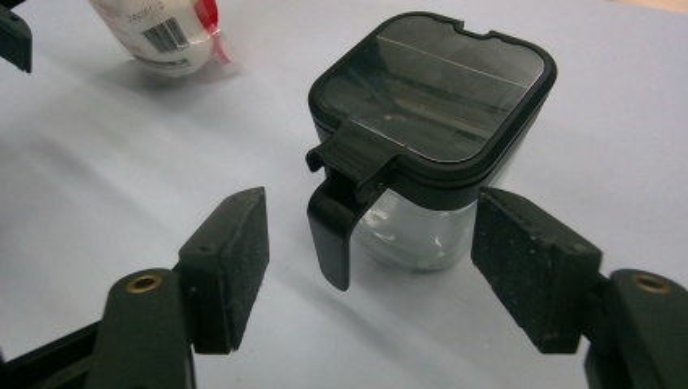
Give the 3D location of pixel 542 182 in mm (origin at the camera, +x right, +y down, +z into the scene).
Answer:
(109, -7, 191)

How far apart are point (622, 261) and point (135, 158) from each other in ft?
0.98

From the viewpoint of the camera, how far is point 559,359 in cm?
14.8

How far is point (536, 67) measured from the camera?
0.13 meters

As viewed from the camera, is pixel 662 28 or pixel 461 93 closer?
pixel 461 93

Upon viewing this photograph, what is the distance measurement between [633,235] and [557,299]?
139 millimetres

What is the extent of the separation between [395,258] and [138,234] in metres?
0.15

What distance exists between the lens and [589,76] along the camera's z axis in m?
0.23

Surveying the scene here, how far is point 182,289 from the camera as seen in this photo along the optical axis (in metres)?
0.07

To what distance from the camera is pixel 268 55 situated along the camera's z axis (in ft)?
0.96

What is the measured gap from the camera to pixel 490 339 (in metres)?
0.16

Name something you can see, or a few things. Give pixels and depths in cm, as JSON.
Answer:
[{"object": "jar", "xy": [425, 146], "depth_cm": 11.4}]

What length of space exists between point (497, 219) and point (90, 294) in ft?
0.71

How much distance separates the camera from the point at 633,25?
244mm

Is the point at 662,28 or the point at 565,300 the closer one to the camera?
the point at 565,300

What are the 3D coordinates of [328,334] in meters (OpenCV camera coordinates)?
(-0.007, 0.066, 0.167)

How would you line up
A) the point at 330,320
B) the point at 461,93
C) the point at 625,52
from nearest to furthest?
the point at 461,93
the point at 330,320
the point at 625,52

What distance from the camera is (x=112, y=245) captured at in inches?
8.36
